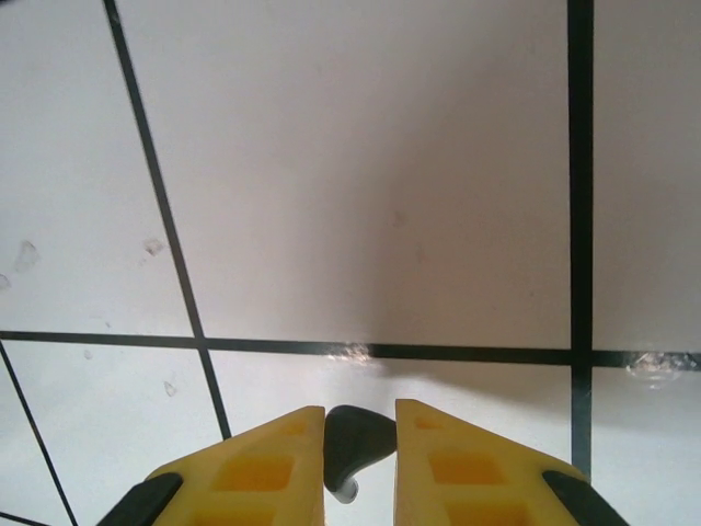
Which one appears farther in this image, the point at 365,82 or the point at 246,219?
the point at 246,219

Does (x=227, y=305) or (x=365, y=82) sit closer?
(x=365, y=82)

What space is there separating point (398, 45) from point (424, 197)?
0.098 feet

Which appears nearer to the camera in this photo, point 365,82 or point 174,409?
point 365,82

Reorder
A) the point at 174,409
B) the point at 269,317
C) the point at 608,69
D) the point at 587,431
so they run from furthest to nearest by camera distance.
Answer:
the point at 174,409
the point at 269,317
the point at 587,431
the point at 608,69

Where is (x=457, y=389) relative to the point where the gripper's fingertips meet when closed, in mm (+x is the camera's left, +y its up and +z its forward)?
(-23, 6, 9)

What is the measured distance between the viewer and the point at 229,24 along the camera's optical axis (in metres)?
0.093

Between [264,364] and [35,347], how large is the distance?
100mm

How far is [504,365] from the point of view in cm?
9.6

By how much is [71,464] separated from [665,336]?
208 millimetres

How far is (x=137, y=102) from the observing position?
10.8cm

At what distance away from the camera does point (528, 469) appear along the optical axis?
6.3 centimetres

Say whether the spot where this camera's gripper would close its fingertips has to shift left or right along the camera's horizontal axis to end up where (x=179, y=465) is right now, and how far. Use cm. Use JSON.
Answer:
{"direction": "left", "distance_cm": 2.8}

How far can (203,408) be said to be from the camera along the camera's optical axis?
13.6 centimetres

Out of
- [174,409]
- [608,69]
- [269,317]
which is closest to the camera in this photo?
[608,69]

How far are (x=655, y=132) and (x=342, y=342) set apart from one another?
0.077 metres

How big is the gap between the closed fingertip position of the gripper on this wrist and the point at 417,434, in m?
0.022

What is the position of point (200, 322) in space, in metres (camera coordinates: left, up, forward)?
(0.043, -0.016, 0.124)

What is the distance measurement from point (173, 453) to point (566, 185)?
5.74 inches

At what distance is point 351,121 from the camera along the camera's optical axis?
0.298ft

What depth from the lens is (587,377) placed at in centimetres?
9.0

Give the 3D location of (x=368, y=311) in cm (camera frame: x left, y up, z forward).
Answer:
(-0.4, -1.1, 10.4)

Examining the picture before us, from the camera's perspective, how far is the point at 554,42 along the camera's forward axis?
0.243 ft

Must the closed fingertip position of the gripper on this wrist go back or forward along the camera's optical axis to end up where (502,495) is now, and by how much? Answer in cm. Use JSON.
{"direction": "back", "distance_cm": 3.6}

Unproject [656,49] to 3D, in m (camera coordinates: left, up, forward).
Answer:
(-0.050, 0.035, 0.069)

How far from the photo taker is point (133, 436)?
0.154m

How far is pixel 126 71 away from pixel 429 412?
10.7 centimetres
